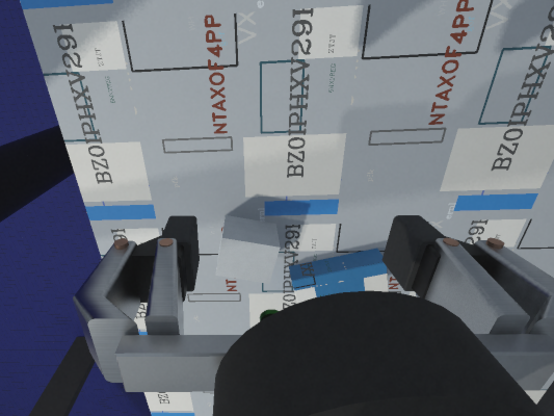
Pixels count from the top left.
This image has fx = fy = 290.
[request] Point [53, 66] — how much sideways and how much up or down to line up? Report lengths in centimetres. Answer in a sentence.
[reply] Aligning the claw with point [53, 66] in the gripper's own frame takes 15.8 centimetres left and 6.4 centimetres up.
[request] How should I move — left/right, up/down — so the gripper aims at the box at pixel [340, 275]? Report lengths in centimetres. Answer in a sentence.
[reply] Relative to where the gripper currently aims, the box at pixel [340, 275] lies 7.2 centimetres right and 10.6 centimetres down.
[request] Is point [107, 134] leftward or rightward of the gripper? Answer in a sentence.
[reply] The side of the gripper that point [107, 134] is on is the left.
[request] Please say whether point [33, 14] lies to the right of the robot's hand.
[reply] no
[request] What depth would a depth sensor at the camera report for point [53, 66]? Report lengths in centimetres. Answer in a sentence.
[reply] Point [53, 66] appears at a camera distance of 21.6 centimetres.
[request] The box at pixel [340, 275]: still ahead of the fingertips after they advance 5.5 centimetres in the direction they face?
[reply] yes
